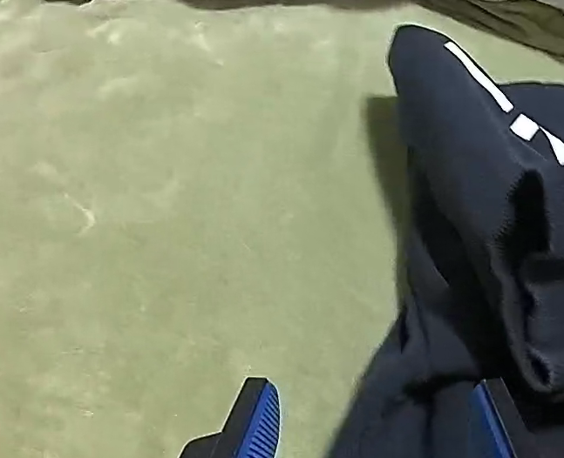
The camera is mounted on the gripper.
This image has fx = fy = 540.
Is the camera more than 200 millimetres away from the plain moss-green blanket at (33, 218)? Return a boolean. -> True
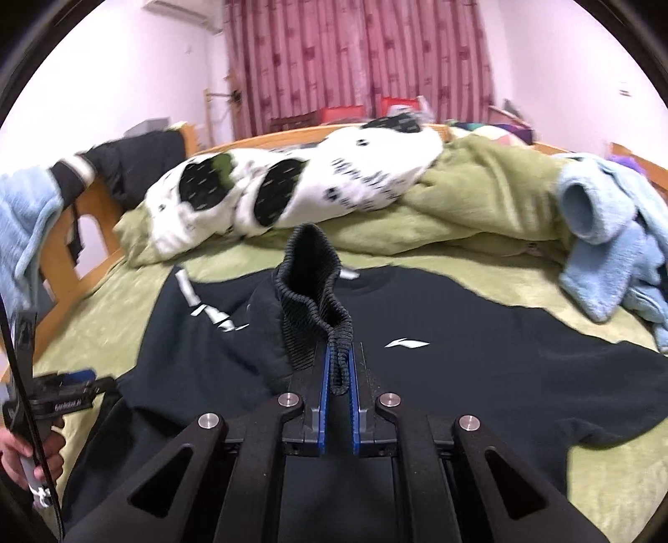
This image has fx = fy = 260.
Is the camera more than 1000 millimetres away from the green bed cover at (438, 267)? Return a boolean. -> False
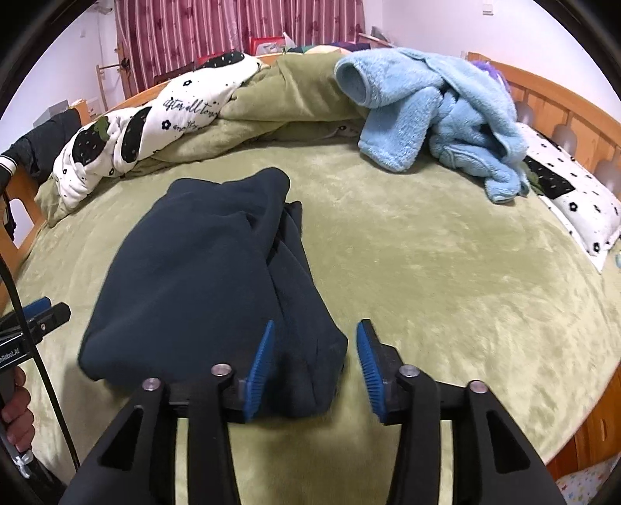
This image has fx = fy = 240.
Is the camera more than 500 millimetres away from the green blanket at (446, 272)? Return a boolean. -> False
